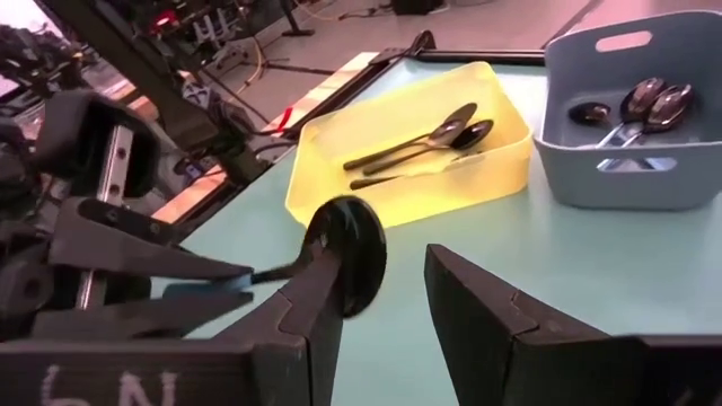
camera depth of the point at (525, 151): 33.1 centimetres
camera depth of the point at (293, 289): 7.5 centimetres
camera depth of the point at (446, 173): 35.0 centimetres
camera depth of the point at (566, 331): 6.1 centimetres
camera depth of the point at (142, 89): 42.4 centimetres
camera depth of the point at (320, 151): 52.2 centimetres
